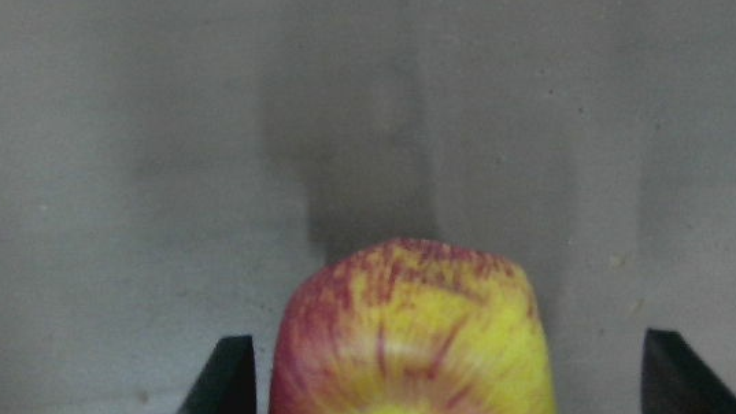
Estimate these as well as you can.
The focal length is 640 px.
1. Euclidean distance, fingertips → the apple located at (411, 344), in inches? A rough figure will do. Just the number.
2
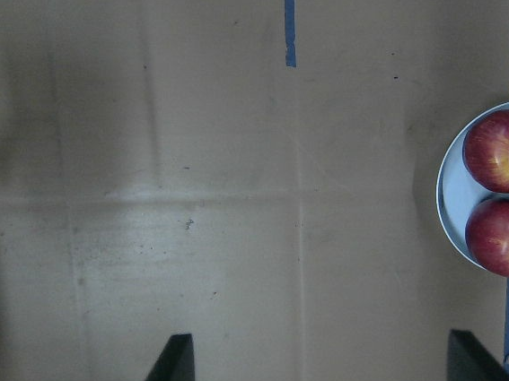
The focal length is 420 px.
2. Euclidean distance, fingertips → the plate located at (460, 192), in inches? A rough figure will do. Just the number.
13
